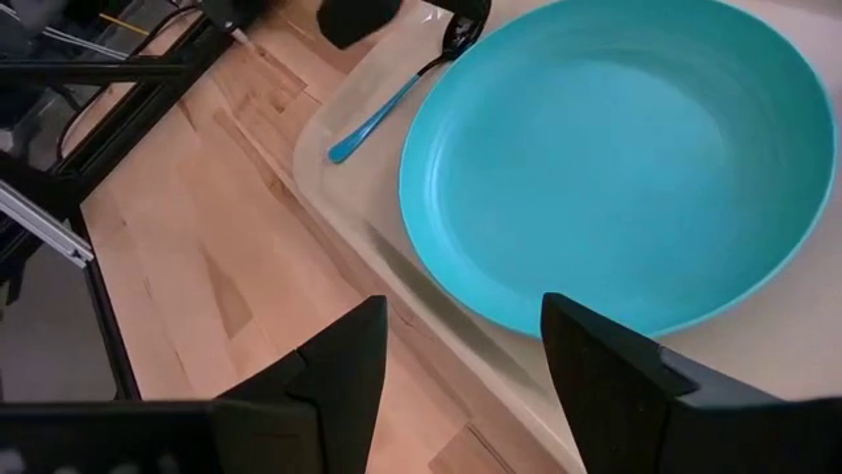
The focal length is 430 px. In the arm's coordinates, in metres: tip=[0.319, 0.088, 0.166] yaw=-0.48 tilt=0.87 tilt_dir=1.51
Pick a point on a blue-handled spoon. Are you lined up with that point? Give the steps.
Blue-handled spoon: pixel (375, 117)
Where the gripper would land, going straight down: (573, 376)
Error right in the image ~ -0.146 m
Error up in the image ~ 0.234 m
Image right, in the arm's axes = (cos(yaw), sin(yaw)) = (cos(-0.48), sin(-0.48)) = (0.887, -0.462)
Image up, in the arm's axes = (-sin(yaw), cos(yaw)) = (0.462, 0.887)
Move = error right * image right + error up * image up = -0.146 * (0.887, -0.462) + 0.234 * (0.462, 0.887) = (-0.021, 0.275) m
New position = tip + move = (0.319, 0.088) + (-0.021, 0.275) = (0.298, 0.363) m
Distance to move = sqrt((-0.021)**2 + 0.275**2) = 0.276 m
Lined up (within 0.02 m)? 0.276 >= 0.02, so no
